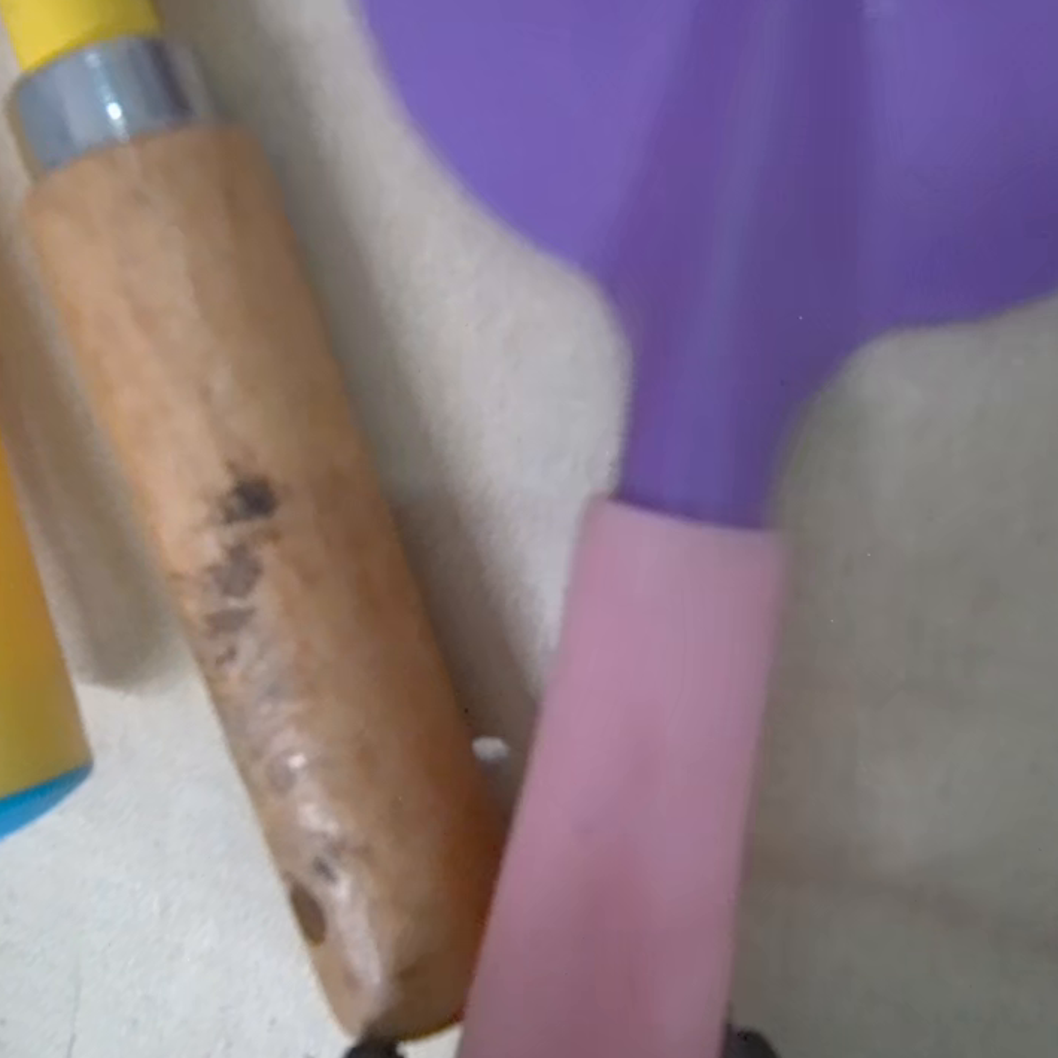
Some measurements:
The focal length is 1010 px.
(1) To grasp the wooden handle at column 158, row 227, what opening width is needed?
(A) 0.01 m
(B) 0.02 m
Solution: (B)
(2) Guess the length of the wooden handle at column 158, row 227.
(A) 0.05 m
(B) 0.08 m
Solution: (B)
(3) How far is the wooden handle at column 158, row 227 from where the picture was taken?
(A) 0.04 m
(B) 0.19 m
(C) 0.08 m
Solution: (C)
